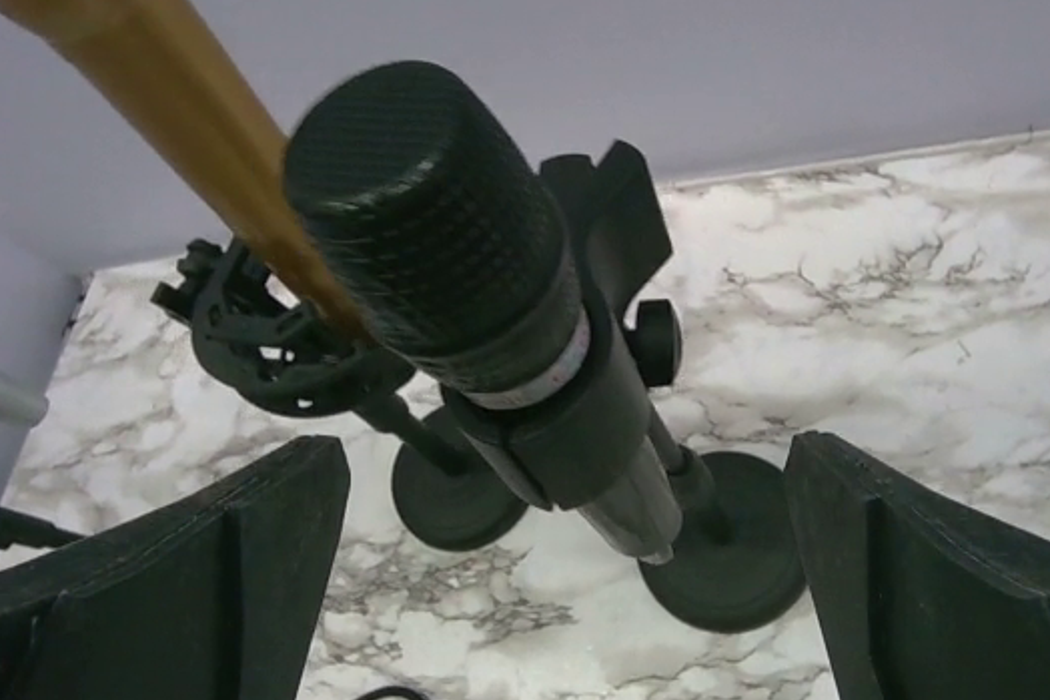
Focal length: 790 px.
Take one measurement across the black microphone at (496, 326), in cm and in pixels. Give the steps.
Real size ≈ 3.6 cm
Edge pixels: (426, 371), (578, 274)
Apparent size = √((578 - 426)² + (371 - 274)²) = 180 px
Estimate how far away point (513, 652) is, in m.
0.494
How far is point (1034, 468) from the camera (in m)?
0.450
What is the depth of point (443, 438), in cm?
55.7
